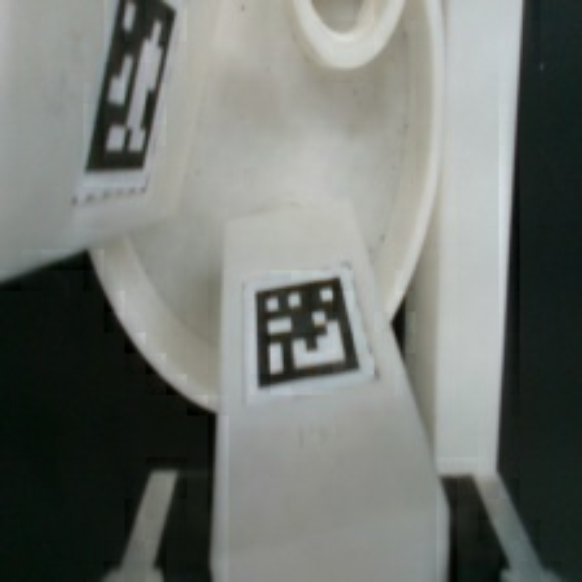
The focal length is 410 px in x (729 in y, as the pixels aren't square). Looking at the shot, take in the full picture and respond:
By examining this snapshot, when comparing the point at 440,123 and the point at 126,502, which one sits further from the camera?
the point at 126,502

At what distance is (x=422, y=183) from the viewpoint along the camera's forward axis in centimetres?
11.9

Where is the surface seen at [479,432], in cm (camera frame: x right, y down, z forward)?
(5.8, 2.6, 13.0)

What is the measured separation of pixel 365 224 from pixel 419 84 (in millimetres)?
32

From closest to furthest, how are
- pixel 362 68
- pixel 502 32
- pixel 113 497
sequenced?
pixel 502 32
pixel 362 68
pixel 113 497

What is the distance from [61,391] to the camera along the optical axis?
0.15 meters

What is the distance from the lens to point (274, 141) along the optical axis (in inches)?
5.48

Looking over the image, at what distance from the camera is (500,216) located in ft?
0.39

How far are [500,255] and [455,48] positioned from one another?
0.04 m

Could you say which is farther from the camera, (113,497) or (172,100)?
(113,497)

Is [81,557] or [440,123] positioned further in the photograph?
[81,557]

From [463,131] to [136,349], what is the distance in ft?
0.39

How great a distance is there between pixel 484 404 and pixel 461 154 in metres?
0.04

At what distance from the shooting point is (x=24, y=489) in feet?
0.52

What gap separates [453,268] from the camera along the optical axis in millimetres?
120

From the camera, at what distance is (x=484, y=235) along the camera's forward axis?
119 millimetres

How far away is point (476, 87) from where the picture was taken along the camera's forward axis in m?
0.11

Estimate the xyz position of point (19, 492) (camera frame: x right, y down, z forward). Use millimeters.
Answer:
(-106, 44, 157)

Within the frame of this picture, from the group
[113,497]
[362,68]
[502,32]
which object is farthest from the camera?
[113,497]

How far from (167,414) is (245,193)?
57 mm

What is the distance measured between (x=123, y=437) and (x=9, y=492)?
0.05 m

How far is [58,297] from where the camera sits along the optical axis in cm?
14.6

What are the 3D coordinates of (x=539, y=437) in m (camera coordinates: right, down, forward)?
(0.097, 0.034, 0.164)
